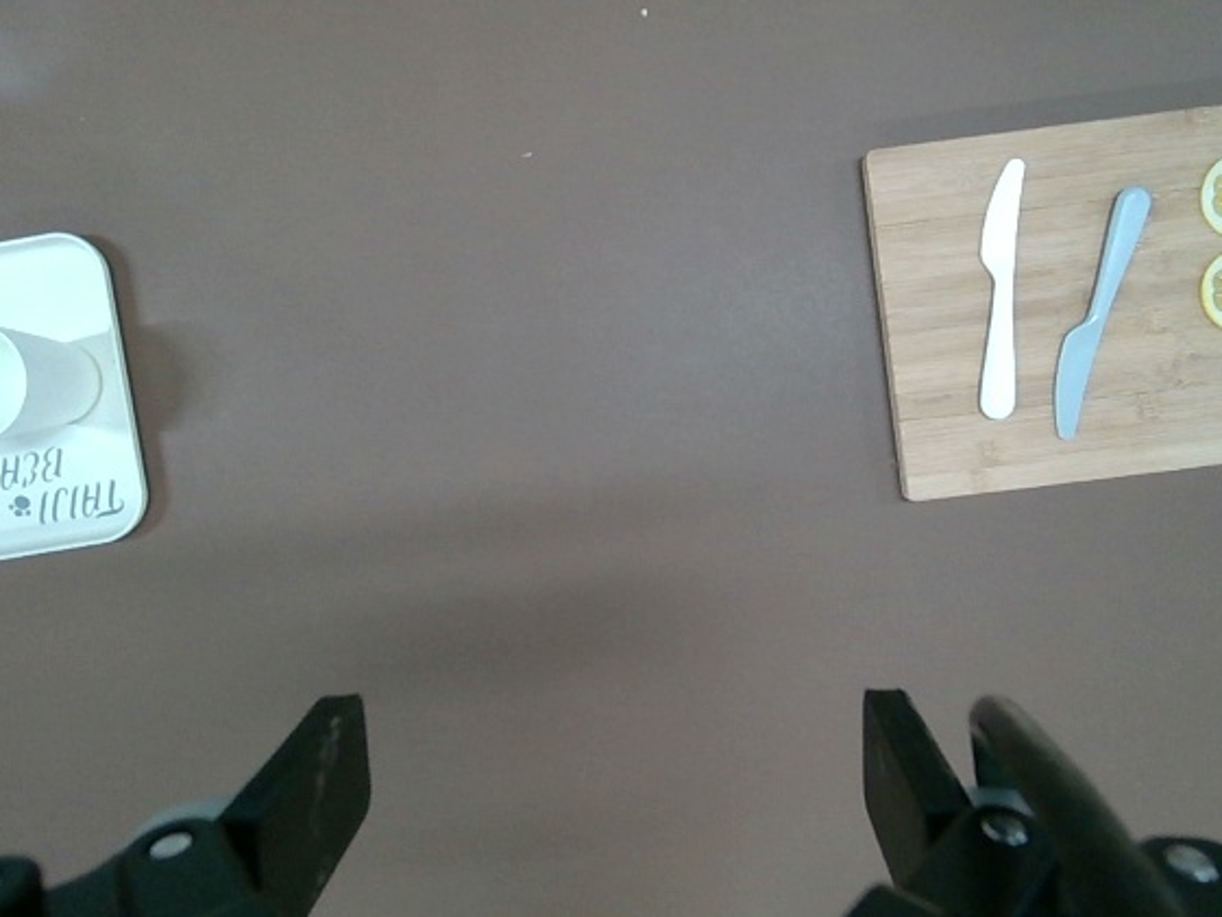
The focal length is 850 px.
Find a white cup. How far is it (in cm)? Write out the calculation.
Location: (18, 386)
Opposite edges: (33, 336), (33, 432)
Size in the image = 432 - 336 = 96 px
Real size ≈ 6.2 cm
Depth = focal length · real size / size in the image = 850 · 6.2 / 96 = 54.9 cm
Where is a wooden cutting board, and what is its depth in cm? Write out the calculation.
Location: (1120, 297)
Opposite edges: (1108, 121), (1152, 473)
Size in the image = √((1152 - 1108)² + (473 - 121)²) = 355 px
Real size ≈ 23.9 cm
Depth = focal length · real size / size in the image = 850 · 23.9 / 355 = 57.2 cm
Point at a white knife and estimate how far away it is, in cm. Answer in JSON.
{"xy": [1000, 321], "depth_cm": 56.6}
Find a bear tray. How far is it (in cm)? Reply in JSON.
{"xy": [66, 493], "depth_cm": 59.7}
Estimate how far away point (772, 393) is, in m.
0.584
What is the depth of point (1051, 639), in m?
0.580
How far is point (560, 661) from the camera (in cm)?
59.1
